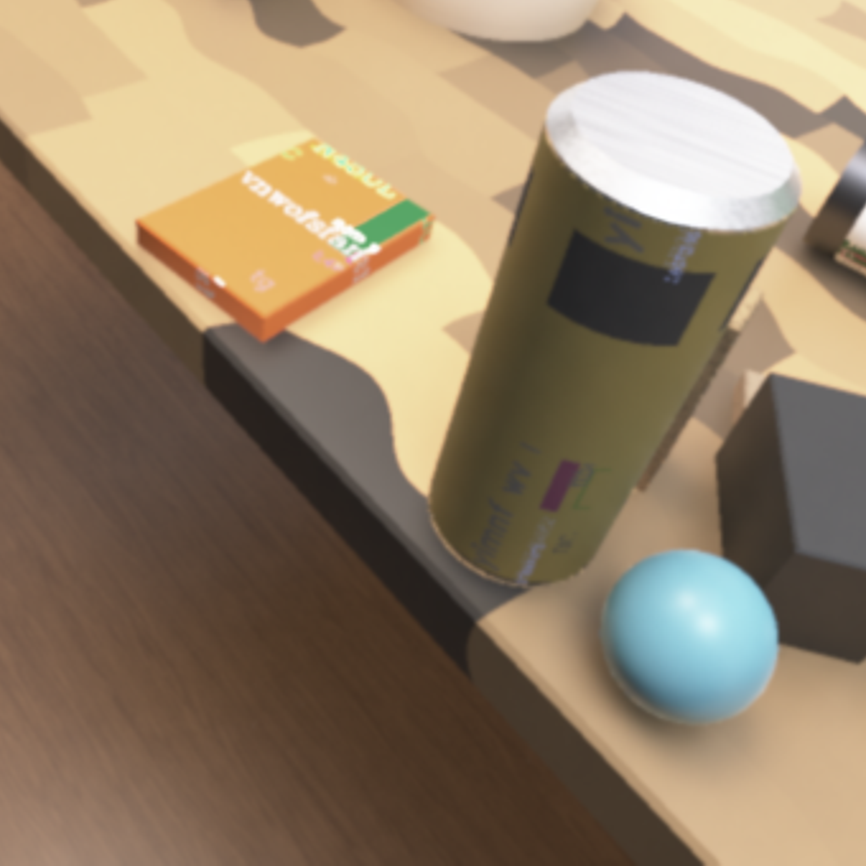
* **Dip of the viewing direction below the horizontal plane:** 48 deg
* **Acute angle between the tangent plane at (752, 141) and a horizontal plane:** 0 deg
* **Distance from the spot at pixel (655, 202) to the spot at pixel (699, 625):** 10.4 centimetres
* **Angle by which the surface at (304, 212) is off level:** 0 deg
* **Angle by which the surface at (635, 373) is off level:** 90 deg
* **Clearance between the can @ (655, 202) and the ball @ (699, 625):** 1.2 centimetres
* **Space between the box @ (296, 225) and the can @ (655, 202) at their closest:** 7.5 centimetres
